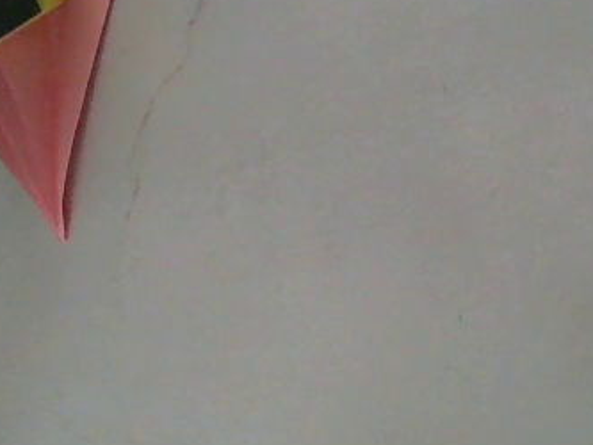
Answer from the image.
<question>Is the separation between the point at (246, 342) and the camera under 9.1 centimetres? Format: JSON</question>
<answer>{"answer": false}</answer>
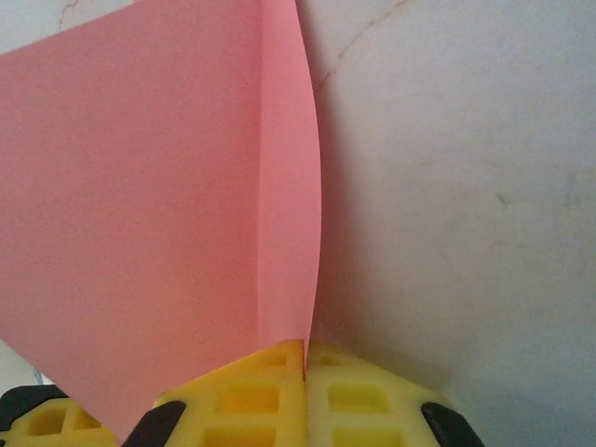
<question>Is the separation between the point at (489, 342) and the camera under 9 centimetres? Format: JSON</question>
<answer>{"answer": true}</answer>
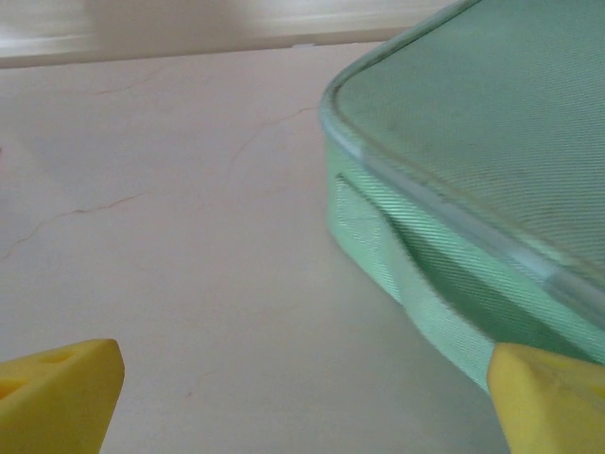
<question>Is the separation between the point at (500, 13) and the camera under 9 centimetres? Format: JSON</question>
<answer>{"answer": false}</answer>
